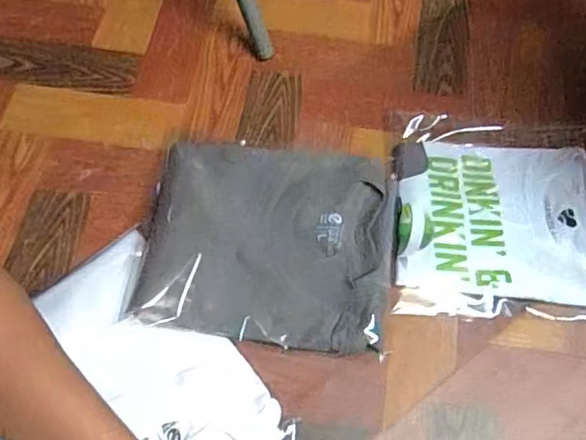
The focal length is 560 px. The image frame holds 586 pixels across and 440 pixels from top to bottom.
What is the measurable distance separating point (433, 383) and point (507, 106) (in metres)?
0.361

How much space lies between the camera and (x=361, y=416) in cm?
55.1

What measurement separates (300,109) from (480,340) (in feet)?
1.111

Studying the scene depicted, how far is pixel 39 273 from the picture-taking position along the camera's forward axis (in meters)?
0.597

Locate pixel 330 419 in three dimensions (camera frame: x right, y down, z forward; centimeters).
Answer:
(3.7, 19.6, 55.1)

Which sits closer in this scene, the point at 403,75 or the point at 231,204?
the point at 231,204

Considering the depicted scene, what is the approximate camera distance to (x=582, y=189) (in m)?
0.658

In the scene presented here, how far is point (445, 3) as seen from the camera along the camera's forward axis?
0.792 meters

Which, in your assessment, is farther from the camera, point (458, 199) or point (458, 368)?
point (458, 199)

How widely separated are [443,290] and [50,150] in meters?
0.472

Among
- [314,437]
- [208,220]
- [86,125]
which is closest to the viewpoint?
[314,437]

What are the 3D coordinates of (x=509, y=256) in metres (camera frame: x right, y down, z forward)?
(0.236, 0.040, 0.617)

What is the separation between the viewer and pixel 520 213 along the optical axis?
638 mm

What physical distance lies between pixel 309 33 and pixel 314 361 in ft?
1.431

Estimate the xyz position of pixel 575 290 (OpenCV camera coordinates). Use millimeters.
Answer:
(301, 76, 604)

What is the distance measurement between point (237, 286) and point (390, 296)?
158mm

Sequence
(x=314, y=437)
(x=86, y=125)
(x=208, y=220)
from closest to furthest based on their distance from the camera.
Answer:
1. (x=314, y=437)
2. (x=208, y=220)
3. (x=86, y=125)

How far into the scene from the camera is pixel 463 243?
0.619 m

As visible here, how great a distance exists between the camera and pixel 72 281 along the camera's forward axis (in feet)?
1.798

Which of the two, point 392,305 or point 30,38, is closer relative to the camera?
point 392,305

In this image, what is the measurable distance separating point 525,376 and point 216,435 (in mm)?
319

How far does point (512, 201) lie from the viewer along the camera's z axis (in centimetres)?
64.4

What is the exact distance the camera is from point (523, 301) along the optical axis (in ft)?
1.968
